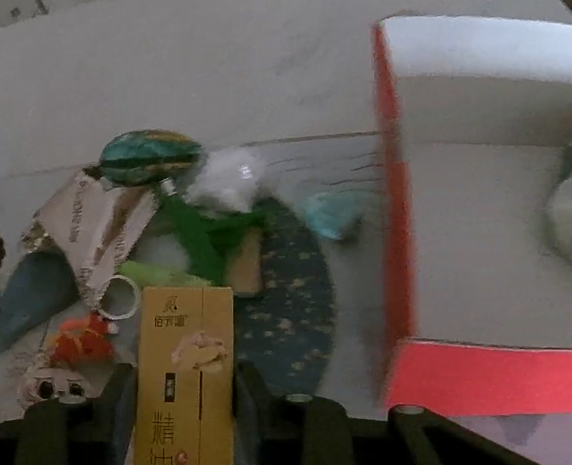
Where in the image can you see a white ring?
(118,294)

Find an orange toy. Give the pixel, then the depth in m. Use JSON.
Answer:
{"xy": [80, 338], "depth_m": 0.286}

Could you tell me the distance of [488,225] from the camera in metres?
0.325

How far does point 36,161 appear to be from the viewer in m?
0.421

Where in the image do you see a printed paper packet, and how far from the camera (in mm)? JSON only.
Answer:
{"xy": [94, 223], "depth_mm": 324}

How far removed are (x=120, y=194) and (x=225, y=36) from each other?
0.779 ft

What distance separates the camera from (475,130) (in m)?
0.355

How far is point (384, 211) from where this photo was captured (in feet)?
1.127

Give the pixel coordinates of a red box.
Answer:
(392,209)

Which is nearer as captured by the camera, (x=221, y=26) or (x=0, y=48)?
(x=221, y=26)

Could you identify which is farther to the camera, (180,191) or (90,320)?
(180,191)

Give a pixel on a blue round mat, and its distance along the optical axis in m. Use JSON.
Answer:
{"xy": [284, 291], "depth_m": 0.318}

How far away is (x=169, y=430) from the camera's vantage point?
12.6cm

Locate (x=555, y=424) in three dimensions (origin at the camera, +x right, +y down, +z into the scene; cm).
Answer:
(16.1, 10.5, 24.9)

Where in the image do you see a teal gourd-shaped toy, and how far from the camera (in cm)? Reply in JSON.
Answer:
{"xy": [152, 155], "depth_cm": 34.0}

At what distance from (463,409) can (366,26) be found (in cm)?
36.9

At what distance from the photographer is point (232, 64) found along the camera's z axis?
1.505ft

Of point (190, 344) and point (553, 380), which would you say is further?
point (553, 380)

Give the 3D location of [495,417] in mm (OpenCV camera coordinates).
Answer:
(123, 100, 256)

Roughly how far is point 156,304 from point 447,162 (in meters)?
0.274

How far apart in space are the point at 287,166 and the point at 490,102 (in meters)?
0.159

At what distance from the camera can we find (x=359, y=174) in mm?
365

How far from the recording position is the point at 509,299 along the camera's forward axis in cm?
29.4
